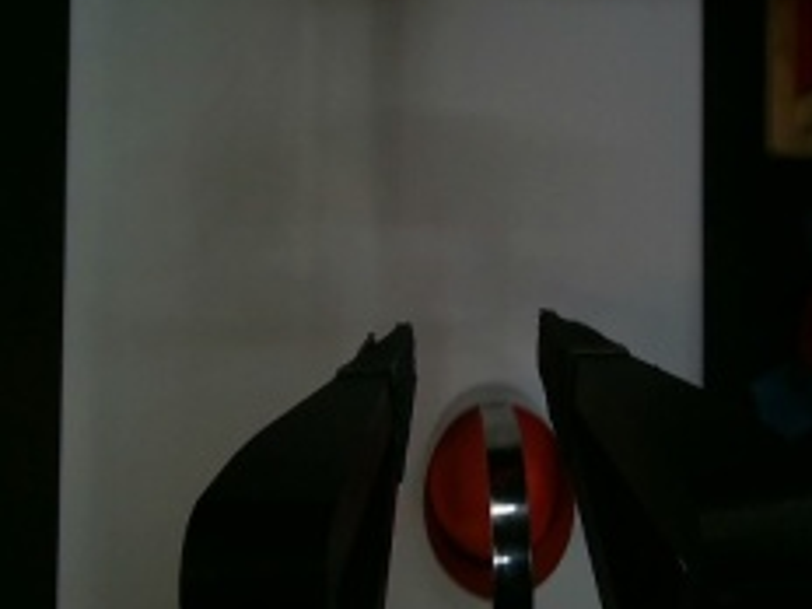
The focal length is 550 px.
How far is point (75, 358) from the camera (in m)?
0.23
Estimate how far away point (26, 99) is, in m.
0.25
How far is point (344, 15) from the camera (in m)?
0.24
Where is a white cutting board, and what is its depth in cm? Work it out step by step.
Location: (351, 148)
Edge pixels: (68, 279), (701, 279)
Size in pixels = 701 - 68 = 633 px
True size: about 27.7 cm
Distance from the camera = focal length * true size / size in pixels = 550 * 27.7 / 633 = 24.1 cm
